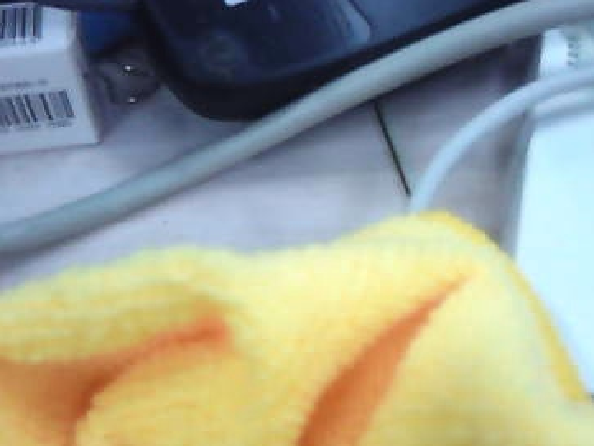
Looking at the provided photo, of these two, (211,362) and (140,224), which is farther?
(140,224)

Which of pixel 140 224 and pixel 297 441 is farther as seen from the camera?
pixel 140 224

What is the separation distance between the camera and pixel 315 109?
0.16 m

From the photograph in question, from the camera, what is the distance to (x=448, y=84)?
18.5cm

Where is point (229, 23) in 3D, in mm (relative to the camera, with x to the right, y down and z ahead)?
(-13, -40, 151)

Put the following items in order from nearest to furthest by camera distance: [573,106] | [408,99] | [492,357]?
[492,357] < [573,106] < [408,99]

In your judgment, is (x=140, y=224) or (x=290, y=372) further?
(x=140, y=224)

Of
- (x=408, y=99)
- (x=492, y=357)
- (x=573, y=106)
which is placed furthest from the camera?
(x=408, y=99)

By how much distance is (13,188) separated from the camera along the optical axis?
0.537 feet

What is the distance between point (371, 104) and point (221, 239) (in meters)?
0.05

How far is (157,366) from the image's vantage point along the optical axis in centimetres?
8.5

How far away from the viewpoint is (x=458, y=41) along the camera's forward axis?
0.519ft

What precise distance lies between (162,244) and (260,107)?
0.04 meters

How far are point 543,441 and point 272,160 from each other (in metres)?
0.11

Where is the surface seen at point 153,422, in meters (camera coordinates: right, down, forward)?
(-0.016, 0.022, 0.083)

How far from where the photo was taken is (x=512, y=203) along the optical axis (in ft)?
0.48

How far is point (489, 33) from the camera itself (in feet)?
0.52

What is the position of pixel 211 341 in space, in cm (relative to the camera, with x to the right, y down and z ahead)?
(-0.9, 1.3, 8.2)

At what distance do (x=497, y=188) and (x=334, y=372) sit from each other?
95 millimetres

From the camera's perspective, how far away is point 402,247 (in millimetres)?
85

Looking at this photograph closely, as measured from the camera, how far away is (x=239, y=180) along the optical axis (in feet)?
0.55

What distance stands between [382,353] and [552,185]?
0.220 ft

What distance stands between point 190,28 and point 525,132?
0.07m
